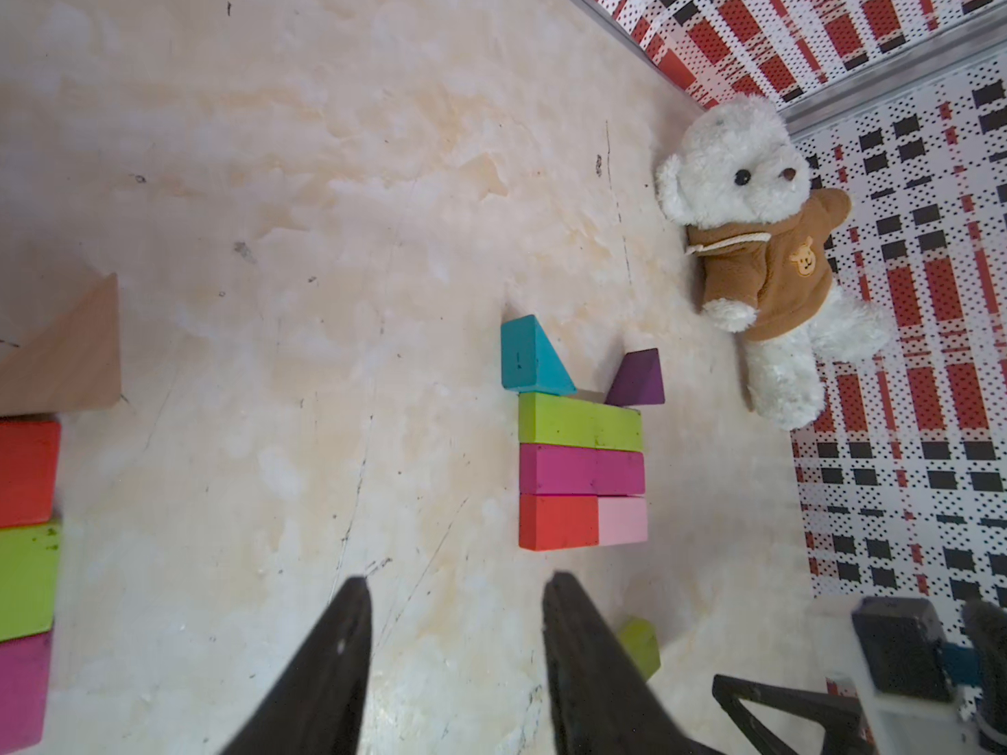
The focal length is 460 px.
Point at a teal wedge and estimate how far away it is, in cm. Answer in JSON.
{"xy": [531, 356], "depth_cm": 27.7}
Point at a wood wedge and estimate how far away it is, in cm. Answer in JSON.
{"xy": [69, 359], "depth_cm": 14.2}
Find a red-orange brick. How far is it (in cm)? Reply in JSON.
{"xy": [556, 522], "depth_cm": 28.4}
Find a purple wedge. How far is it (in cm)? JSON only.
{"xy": [638, 381], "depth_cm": 35.2}
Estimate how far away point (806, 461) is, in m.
0.620
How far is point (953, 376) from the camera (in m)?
0.520
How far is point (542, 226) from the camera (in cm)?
34.4
